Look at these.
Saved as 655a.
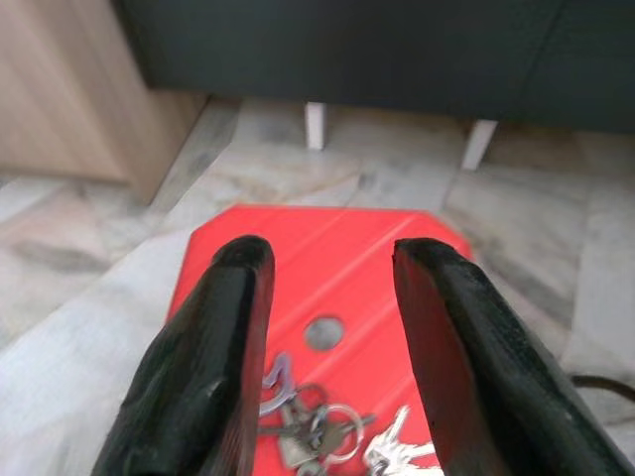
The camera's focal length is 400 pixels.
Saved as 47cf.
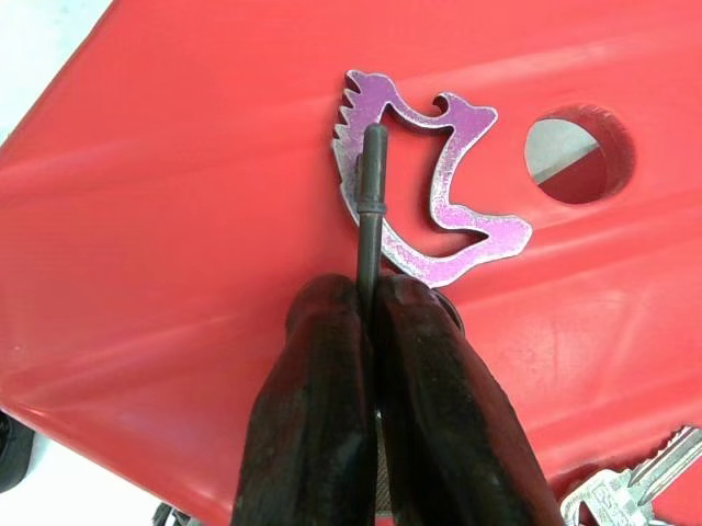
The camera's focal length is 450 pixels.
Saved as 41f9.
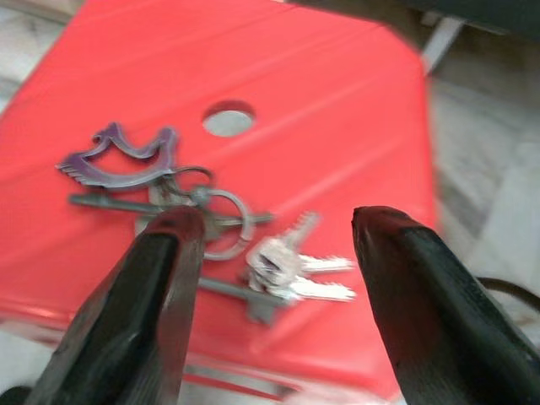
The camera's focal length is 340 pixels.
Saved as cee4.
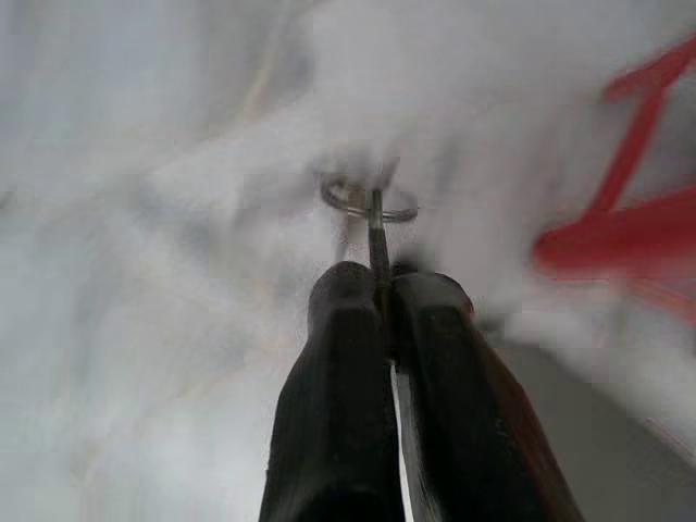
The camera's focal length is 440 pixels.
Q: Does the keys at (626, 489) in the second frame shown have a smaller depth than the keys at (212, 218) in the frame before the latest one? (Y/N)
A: Y
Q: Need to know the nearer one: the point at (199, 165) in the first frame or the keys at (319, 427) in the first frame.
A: the keys at (319, 427) in the first frame
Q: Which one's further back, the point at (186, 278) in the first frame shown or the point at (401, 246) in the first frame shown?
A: the point at (186, 278) in the first frame shown
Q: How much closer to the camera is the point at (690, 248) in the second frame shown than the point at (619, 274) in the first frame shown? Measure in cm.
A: 71.8 cm
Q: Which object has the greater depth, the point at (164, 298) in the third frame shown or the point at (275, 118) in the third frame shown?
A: the point at (275, 118) in the third frame shown
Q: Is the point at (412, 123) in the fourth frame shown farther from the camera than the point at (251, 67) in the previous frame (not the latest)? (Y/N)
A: Y
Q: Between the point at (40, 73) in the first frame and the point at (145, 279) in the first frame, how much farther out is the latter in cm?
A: 16.4 cm
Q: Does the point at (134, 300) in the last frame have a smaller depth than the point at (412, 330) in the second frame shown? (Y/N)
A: N
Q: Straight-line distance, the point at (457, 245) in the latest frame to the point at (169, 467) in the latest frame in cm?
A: 52.5 cm
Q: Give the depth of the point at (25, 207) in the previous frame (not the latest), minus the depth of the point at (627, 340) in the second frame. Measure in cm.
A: 5.2 cm
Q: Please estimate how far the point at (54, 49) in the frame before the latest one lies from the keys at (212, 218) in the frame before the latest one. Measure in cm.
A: 16.4 cm
